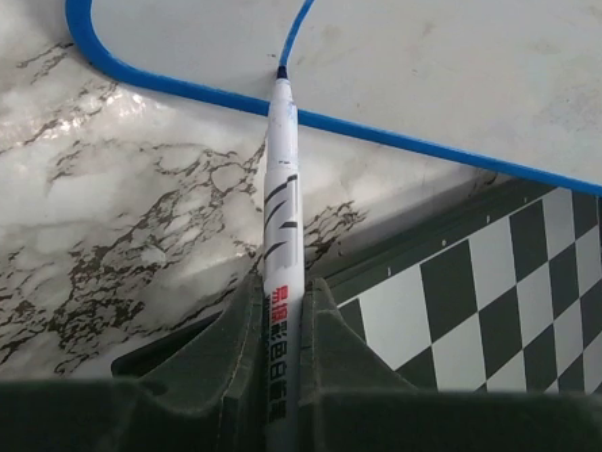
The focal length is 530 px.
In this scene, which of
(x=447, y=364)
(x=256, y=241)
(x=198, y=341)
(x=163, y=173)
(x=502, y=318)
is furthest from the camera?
(x=502, y=318)

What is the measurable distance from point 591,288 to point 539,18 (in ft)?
0.738

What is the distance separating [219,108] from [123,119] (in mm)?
32

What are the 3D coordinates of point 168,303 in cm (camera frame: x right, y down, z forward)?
(-4.1, 2.4, 16.5)

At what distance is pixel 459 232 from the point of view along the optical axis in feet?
0.745

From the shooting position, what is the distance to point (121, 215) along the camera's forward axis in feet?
0.503

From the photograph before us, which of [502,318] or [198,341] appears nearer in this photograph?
[198,341]

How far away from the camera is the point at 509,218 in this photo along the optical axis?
0.832 ft

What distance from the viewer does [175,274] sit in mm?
166

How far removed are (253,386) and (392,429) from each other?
0.043 meters

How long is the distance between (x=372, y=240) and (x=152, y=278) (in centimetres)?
9.8

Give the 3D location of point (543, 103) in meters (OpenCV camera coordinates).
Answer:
(0.084, -0.043, 0.181)

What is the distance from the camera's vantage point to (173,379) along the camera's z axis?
75 millimetres

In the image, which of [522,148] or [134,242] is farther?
[522,148]

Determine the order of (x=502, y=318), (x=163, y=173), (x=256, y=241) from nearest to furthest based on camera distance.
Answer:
(x=163, y=173) → (x=256, y=241) → (x=502, y=318)

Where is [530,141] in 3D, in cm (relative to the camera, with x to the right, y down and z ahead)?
(8.6, -3.2, 19.6)

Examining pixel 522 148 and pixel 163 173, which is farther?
pixel 522 148

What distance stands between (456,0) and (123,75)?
0.095 meters

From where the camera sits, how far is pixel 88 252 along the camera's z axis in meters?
0.148

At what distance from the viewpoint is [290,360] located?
0.090 metres

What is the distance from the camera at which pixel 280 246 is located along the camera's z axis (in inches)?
5.12

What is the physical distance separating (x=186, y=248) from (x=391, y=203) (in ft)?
0.324

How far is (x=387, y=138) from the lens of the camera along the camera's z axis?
186mm
